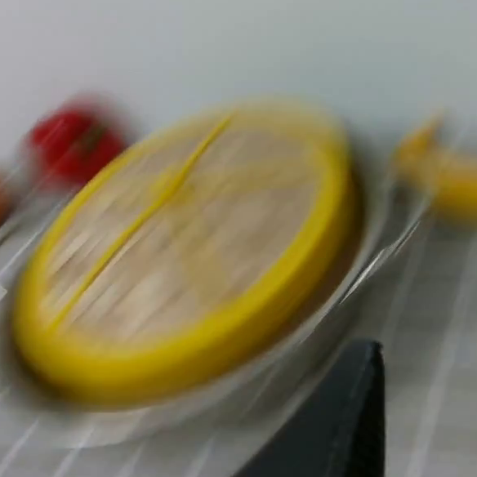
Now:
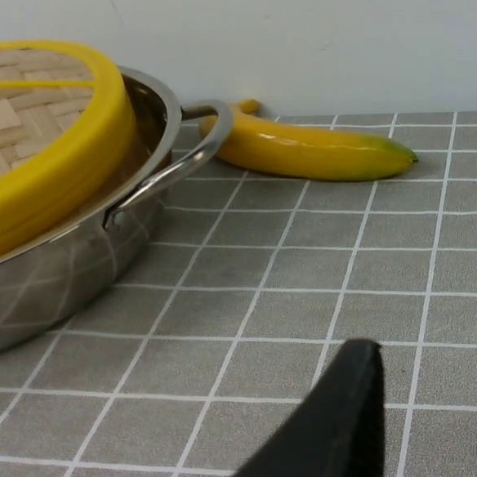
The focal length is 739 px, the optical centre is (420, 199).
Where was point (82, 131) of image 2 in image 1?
[311, 228]
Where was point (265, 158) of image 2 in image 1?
[445, 209]
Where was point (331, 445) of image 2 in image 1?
on the gripper
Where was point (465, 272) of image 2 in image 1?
out of view
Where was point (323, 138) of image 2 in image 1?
out of view
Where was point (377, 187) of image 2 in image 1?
out of view
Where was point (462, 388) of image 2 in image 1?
out of view
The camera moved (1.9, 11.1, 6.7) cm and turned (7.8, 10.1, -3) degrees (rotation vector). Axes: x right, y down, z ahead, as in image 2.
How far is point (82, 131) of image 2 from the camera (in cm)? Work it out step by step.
Same point in image 1: (311, 228)
Lens distortion: small
Corrected for the turn = (311, 228) rotated by (-7.8, -10.1, 3) degrees = (166, 324)
Disparity in y = 324 - 131 = 193 px
Pixels from centre = 324 - 199 = 125 px
Depth = (focal length * move down - pixels from centre * move ahead) / disparity = (739 * 11.1 - 125 * 6.7) / 193 = (8202.9 - 837.5) / 193 = 7365.4 / 193 = 38.2 cm
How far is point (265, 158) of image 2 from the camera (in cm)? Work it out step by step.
Same point in image 1: (445, 209)
Lens distortion: small
Corrected for the turn = (445, 209) rotated by (-7.8, -10.1, 3) degrees = (310, 309)
Disparity in y = 309 - 158 = 151 px
Pixels from centre = 309 - 199 = 110 px
Depth = (focal length * move down - pixels from centre * move ahead) / disparity = (739 * 11.1 - 110 * 6.7) / 151 = (8202.9 - 737) / 151 = 7465.9 / 151 = 49.4 cm
